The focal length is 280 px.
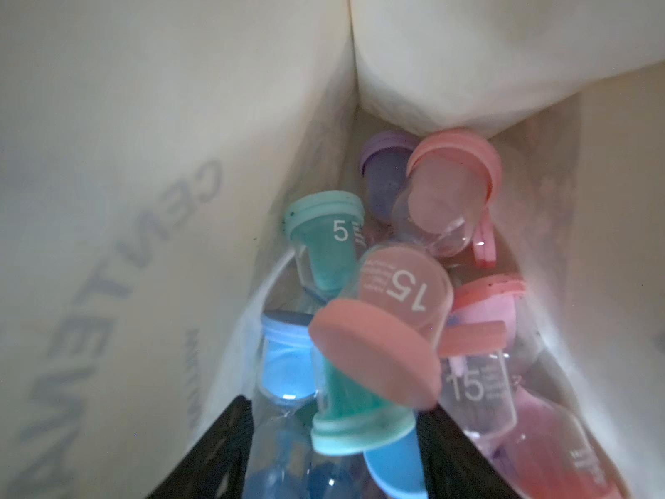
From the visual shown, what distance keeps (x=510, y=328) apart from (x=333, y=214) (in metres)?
0.103

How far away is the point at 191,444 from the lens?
10.7cm

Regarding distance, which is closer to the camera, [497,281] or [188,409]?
[188,409]

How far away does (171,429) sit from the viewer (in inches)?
3.74

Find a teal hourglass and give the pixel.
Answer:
(355, 414)

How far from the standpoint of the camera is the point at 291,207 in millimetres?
132

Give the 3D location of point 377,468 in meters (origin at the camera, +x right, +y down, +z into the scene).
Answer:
(0.020, 0.089, 0.121)

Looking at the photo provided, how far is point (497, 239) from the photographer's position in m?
0.148

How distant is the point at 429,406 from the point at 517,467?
0.079 meters

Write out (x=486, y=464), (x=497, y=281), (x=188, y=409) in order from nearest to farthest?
1. (x=486, y=464)
2. (x=188, y=409)
3. (x=497, y=281)

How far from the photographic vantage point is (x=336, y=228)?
12.7cm

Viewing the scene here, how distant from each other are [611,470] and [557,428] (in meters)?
0.018

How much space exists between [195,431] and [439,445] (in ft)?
0.293

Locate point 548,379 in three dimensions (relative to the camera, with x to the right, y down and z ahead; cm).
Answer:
(10.0, 5.6, 12.6)

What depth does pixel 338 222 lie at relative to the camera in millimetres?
127

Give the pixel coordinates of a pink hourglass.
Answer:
(386, 329)

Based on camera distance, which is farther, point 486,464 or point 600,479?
point 600,479

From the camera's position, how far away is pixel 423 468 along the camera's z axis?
85 millimetres

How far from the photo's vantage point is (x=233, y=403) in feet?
0.284
